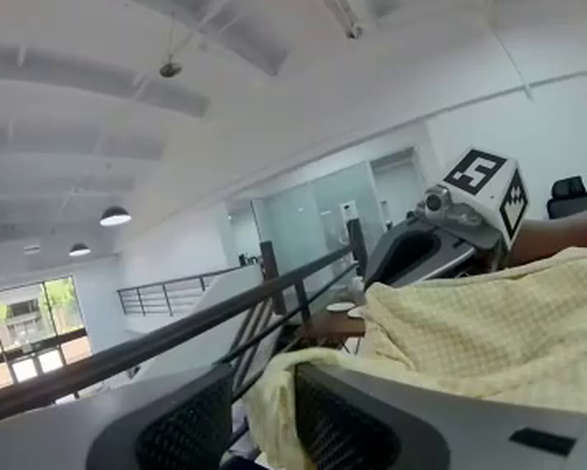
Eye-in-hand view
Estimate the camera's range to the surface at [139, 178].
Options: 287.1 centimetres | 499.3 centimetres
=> 499.3 centimetres
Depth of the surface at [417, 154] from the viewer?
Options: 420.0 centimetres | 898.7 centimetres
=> 420.0 centimetres
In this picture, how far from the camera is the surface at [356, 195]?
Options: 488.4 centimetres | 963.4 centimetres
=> 488.4 centimetres
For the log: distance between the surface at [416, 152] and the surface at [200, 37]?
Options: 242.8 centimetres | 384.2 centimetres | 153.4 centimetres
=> 384.2 centimetres
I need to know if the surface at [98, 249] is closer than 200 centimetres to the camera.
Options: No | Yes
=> No
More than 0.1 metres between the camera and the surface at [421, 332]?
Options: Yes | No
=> Yes
